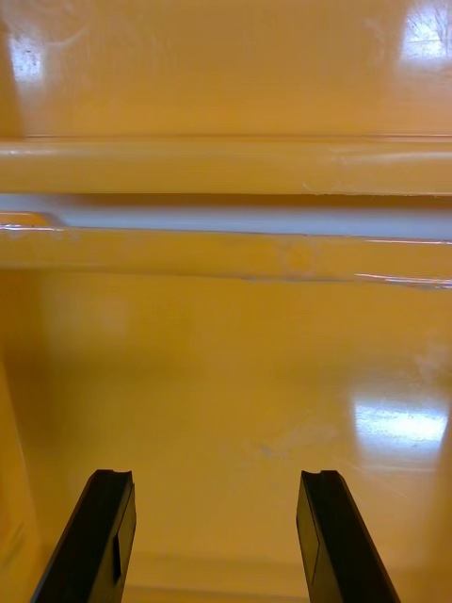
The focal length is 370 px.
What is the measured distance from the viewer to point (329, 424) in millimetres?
218

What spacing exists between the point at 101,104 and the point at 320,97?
96 millimetres

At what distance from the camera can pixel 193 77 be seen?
15.8 centimetres

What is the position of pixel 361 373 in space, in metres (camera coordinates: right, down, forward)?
(0.079, 0.040, 0.205)

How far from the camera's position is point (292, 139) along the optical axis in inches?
6.44

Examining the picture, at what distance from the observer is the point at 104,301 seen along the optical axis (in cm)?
19.7

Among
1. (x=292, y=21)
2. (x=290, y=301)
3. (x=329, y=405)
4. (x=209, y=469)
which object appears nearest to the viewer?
(x=292, y=21)

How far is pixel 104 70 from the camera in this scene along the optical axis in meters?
0.16

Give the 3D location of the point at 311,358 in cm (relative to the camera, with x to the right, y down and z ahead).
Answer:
(5.1, 3.1, 20.3)

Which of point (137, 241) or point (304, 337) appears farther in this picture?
point (304, 337)

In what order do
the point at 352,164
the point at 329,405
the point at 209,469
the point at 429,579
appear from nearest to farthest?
the point at 352,164
the point at 329,405
the point at 209,469
the point at 429,579

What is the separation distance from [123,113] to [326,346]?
0.496ft

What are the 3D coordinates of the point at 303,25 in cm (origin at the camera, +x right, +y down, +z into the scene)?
(3.5, -11.2, 14.9)

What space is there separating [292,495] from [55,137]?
246 millimetres

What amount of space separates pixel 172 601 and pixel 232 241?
0.29 m

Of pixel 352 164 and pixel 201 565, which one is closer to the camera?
pixel 352 164

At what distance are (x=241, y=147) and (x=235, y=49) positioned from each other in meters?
0.07

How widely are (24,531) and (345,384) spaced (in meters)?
0.23

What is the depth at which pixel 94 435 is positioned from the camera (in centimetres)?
22.9

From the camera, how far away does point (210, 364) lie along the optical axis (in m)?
0.21

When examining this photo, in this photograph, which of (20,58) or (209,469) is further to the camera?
(209,469)

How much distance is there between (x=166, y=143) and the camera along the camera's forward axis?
4.40 inches

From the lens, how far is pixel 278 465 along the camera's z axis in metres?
0.23
